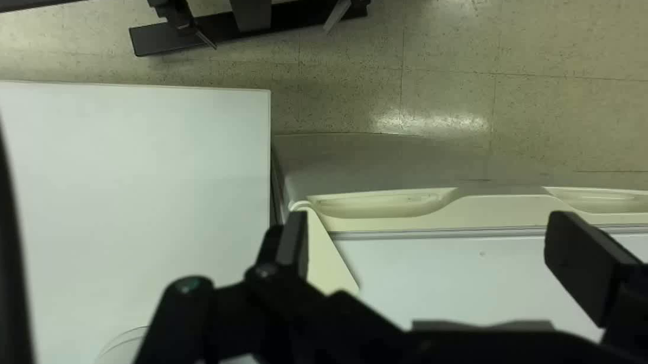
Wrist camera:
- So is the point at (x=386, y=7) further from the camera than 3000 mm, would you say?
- nope
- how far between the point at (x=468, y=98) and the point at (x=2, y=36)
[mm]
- about 1220 mm
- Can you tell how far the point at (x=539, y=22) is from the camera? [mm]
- about 1255 mm
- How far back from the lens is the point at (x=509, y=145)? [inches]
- about 51.2 in
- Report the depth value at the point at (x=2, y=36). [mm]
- about 1093 mm
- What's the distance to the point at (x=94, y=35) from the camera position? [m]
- about 1.113 m
